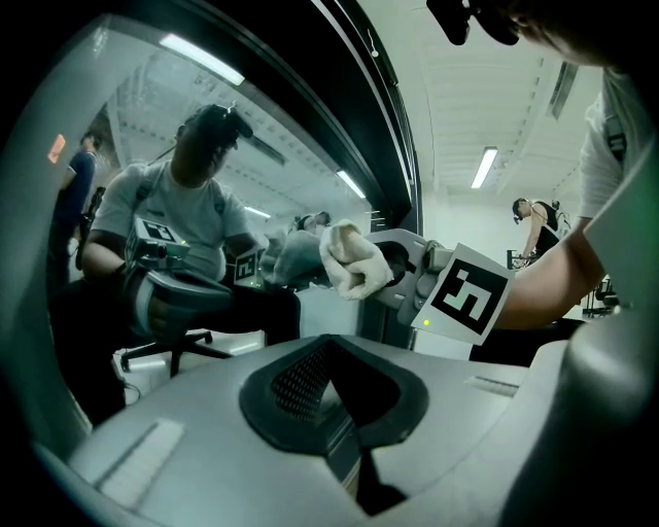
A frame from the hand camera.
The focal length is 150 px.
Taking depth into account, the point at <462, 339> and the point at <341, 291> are 113 mm apart.
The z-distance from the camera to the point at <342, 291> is 153 mm.
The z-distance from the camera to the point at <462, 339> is 90 mm.
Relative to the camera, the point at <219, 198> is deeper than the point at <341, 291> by 266 mm.
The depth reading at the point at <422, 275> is 143 mm.
